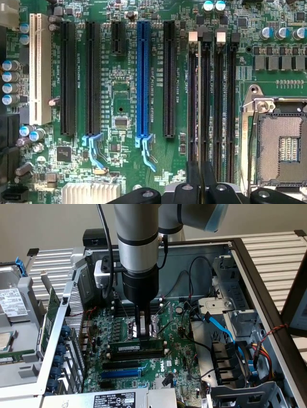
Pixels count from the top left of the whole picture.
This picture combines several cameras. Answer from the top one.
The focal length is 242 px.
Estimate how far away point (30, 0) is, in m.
0.196
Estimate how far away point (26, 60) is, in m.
0.193
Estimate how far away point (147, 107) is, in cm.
18.8
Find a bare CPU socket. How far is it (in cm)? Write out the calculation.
Pixel: (289, 147)
Opposite edges: (289, 185), (290, 114)
Apparent size = √((290 - 289)² + (185 - 114)²) = 71 px
True size ≈ 5.7 cm
Distance = focal length × true size / apparent size = 242 × 5.7 / 71 = 19.4 cm
